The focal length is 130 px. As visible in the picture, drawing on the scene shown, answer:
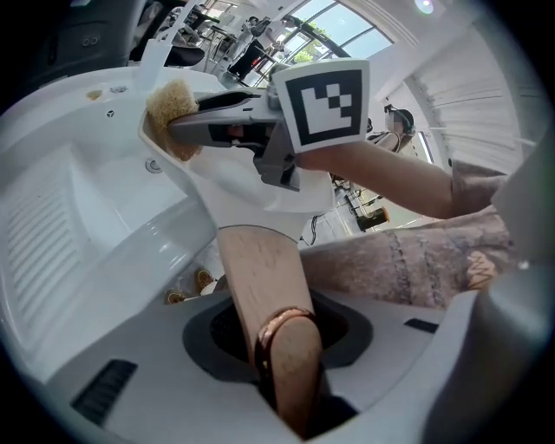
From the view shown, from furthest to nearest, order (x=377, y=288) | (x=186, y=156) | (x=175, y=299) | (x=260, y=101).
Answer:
(x=175, y=299), (x=186, y=156), (x=260, y=101), (x=377, y=288)

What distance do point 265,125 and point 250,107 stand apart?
0.070 ft

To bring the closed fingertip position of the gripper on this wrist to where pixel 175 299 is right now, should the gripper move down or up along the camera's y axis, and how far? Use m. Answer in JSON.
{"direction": "down", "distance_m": 0.422}

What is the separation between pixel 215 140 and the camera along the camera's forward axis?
0.356 feet

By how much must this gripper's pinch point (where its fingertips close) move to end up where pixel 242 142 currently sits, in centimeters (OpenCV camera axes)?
(-4.2, -12.9, 0.3)

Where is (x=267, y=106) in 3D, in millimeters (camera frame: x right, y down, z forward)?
(-9, -96, 88)

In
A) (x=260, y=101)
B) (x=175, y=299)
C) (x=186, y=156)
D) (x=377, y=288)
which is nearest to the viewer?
(x=377, y=288)

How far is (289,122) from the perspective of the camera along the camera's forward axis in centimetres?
8.1

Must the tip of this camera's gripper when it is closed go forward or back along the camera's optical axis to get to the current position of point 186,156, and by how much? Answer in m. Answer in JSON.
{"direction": "forward", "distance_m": 0.032}

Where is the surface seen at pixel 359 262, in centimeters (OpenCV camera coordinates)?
(6.0, 3.1, 8.6)

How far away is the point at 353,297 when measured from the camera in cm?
6.9

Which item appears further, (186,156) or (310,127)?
(186,156)

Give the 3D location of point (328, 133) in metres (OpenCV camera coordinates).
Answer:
(0.039, -0.069, 0.087)

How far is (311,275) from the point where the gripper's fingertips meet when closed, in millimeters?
23

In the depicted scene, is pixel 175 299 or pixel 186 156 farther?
pixel 175 299

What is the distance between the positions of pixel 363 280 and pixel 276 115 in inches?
5.27

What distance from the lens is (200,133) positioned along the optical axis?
0.100 m

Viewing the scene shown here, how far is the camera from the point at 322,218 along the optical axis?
7.857ft

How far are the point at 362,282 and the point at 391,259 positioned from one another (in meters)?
0.026

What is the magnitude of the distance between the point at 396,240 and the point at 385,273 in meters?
0.032

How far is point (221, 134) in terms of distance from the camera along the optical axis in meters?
0.105

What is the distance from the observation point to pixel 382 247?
0.275 feet

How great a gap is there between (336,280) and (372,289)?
0.083ft

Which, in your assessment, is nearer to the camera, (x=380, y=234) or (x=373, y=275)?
(x=373, y=275)

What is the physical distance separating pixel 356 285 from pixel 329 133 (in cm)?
11.3

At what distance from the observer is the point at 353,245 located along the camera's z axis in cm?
10.5

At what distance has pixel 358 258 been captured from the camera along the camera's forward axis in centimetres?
8.9
